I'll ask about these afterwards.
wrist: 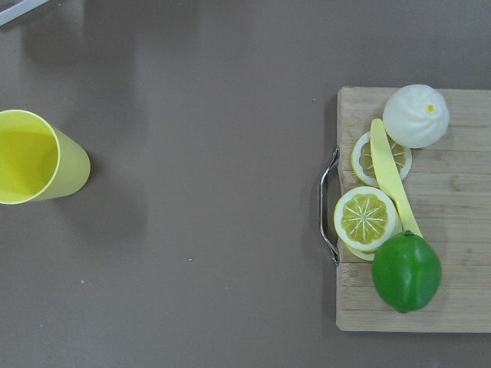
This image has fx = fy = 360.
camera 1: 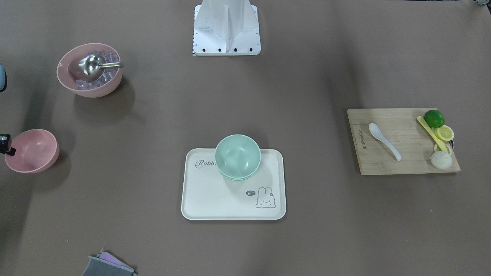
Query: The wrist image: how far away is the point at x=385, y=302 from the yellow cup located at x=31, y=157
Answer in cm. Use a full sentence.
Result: Between the yellow cup located at x=31, y=157 and the point at x=385, y=302, the distance is 35.8 centimeters.
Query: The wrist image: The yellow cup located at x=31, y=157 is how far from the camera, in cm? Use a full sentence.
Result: The yellow cup located at x=31, y=157 is at a depth of 34.5 centimeters.
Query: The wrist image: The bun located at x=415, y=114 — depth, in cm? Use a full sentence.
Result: The bun located at x=415, y=114 is at a depth of 31.8 centimeters.
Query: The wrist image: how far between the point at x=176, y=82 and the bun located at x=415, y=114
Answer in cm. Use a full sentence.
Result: The direct distance between the point at x=176, y=82 and the bun located at x=415, y=114 works out to 23.4 centimeters.
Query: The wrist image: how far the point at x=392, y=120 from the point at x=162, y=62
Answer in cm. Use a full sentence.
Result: The segment joining the point at x=392, y=120 and the point at x=162, y=62 has a length of 23.8 centimeters.
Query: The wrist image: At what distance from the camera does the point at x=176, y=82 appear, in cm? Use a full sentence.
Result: Looking through the camera, the point at x=176, y=82 is about 37.4 centimeters away.
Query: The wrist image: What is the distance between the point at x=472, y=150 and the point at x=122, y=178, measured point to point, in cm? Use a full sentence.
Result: Measured in 3D, the distance from the point at x=472, y=150 to the point at x=122, y=178 is 35.3 centimeters.
